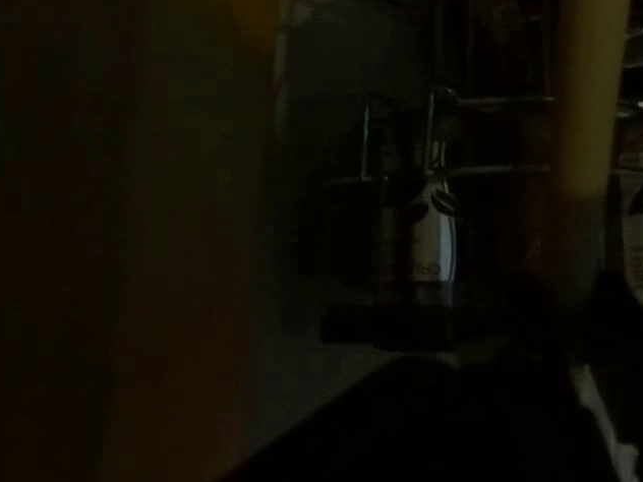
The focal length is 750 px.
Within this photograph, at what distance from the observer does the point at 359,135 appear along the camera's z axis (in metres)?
0.29

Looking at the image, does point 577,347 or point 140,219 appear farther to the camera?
point 140,219

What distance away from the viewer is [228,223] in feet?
0.65

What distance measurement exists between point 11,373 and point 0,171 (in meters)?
0.04

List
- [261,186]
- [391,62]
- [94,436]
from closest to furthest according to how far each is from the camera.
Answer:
[94,436] < [261,186] < [391,62]

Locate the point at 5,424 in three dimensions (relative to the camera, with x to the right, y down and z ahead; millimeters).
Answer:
(-60, 36, 157)

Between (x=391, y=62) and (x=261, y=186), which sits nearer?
(x=261, y=186)

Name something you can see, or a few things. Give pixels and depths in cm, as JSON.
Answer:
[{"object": "wooden spoon", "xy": [597, 55], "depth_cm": 11.9}]

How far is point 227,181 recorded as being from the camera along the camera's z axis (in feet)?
0.64

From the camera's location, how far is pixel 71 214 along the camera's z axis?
6.42 inches

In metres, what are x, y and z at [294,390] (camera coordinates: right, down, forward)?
(-0.012, 0.072, 0.365)

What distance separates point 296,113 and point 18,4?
0.731 feet

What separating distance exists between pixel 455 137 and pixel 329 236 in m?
0.08

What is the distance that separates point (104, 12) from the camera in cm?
16.5

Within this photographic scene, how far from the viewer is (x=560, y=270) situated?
147mm

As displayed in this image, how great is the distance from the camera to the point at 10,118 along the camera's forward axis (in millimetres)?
152

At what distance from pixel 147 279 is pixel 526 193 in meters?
0.14

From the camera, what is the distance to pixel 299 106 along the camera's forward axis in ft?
1.21
